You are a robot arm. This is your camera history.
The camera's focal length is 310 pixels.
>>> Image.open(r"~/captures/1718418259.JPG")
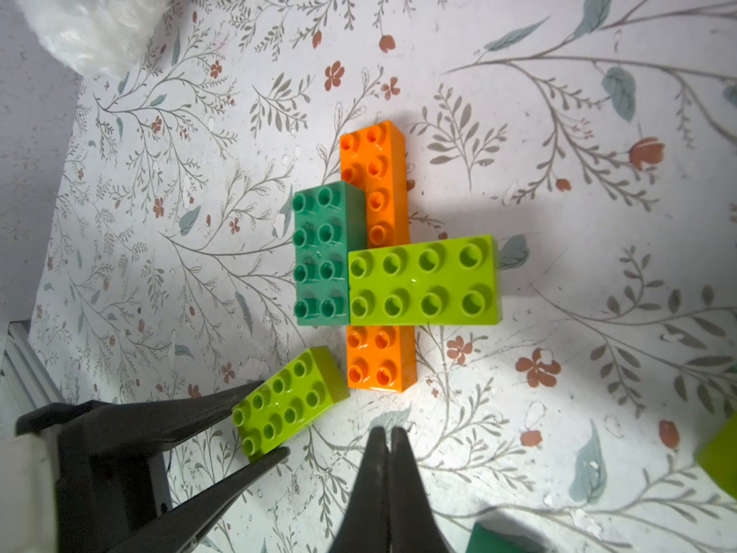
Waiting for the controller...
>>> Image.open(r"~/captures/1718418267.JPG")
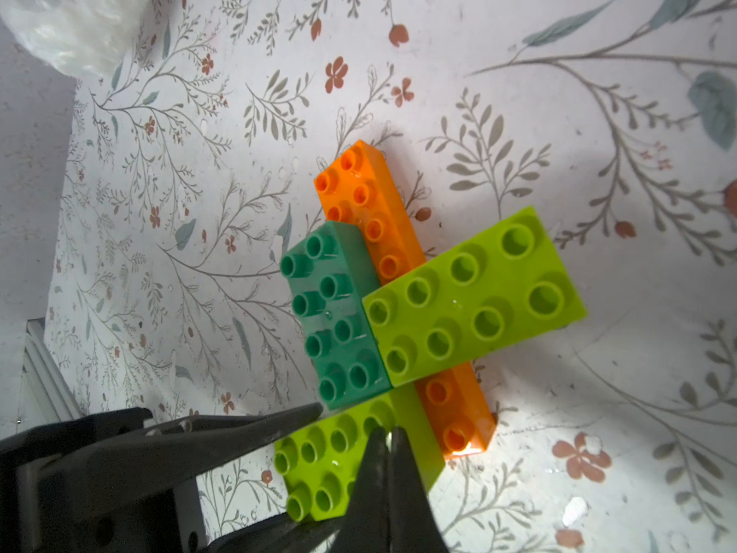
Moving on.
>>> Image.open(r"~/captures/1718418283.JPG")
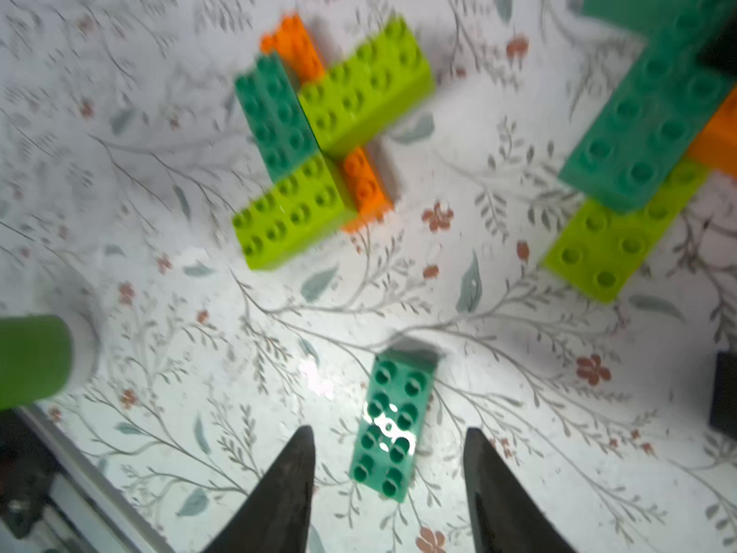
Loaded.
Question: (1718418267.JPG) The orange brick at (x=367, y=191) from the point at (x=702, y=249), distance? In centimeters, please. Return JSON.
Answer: {"estimate_cm": 11.5}

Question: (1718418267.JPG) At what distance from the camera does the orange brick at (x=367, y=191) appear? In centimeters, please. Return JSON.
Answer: {"estimate_cm": 12.9}

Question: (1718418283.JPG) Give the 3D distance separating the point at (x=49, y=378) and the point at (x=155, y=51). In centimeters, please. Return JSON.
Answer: {"estimate_cm": 25.2}

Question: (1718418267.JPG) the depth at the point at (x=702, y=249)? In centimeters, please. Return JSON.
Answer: {"estimate_cm": 8.9}

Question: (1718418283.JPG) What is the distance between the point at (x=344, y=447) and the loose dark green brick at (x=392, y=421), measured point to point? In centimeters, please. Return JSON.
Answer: {"estimate_cm": 5.0}

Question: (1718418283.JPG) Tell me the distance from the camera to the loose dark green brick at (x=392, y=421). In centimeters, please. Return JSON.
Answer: {"estimate_cm": 16.2}

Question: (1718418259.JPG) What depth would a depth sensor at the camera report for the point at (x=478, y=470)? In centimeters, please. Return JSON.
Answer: {"estimate_cm": 14.8}

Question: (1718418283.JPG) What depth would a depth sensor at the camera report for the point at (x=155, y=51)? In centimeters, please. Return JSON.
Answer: {"estimate_cm": 26.2}

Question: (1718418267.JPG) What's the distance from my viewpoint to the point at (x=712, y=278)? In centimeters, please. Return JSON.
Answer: {"estimate_cm": 8.8}

